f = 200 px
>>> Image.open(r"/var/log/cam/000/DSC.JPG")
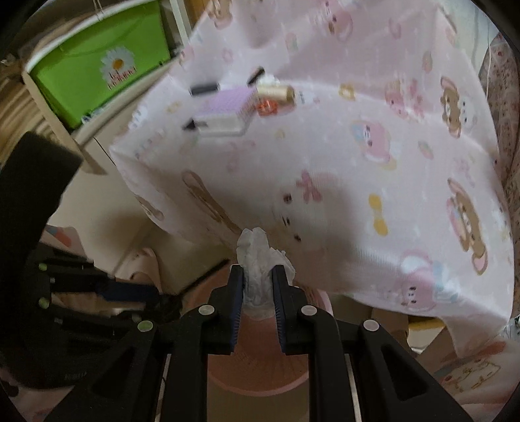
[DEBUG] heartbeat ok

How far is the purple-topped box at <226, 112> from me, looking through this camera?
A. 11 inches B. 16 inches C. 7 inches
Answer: C
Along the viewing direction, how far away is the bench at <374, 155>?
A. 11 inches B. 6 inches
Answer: B
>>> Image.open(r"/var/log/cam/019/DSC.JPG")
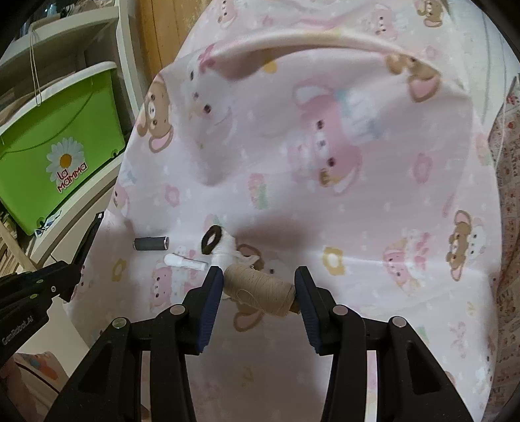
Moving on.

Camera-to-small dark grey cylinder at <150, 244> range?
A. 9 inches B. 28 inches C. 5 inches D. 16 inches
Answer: A
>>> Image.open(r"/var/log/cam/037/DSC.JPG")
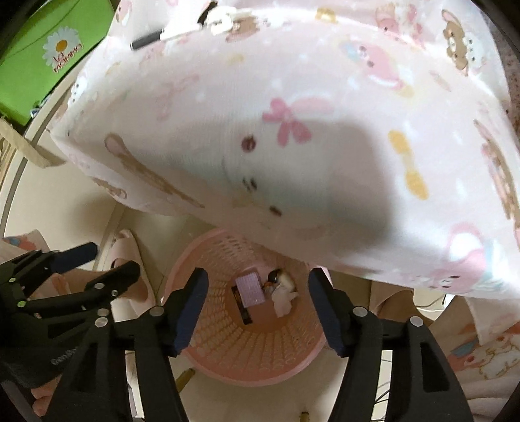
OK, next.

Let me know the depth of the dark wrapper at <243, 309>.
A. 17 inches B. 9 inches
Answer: A
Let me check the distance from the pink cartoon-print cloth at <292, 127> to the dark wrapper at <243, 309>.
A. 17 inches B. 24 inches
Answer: A
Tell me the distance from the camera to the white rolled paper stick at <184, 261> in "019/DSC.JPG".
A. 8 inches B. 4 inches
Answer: A
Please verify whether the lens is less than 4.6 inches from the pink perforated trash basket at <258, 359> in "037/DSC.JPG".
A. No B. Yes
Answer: A
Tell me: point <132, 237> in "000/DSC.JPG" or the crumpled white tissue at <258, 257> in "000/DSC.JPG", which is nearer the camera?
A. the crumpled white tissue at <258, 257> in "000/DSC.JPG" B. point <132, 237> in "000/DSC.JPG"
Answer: A
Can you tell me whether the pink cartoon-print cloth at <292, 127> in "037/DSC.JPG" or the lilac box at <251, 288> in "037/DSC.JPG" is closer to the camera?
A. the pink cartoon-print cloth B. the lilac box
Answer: A
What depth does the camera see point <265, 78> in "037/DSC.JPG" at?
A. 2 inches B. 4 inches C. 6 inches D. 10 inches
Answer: B
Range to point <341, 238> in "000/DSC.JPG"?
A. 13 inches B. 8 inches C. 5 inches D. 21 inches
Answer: C
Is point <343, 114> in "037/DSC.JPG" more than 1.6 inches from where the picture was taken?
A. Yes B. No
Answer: A
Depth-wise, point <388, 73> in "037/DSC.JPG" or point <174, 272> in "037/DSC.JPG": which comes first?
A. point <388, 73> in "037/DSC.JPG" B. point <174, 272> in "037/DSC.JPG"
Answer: A
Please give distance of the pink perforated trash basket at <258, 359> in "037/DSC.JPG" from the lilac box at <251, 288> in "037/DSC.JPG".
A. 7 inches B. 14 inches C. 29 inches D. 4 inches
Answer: A
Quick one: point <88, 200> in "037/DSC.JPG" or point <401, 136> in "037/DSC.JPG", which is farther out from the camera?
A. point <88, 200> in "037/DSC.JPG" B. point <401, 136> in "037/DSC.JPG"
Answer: A
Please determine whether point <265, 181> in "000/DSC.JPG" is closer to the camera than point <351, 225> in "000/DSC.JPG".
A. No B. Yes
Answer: A
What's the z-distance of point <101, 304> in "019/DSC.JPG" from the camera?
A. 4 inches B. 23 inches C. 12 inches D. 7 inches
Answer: D
